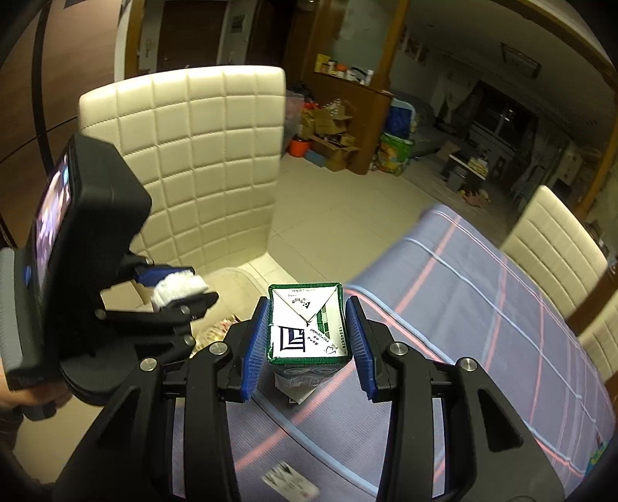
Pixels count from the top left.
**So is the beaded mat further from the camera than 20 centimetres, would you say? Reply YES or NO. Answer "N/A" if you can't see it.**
N/A

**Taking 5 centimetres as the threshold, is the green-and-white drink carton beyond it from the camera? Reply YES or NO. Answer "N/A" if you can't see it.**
YES.

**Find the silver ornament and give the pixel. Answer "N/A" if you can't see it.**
N/A

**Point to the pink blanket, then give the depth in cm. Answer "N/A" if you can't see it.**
N/A

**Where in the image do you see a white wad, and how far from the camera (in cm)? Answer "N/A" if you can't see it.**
(x=174, y=289), 16.0 centimetres

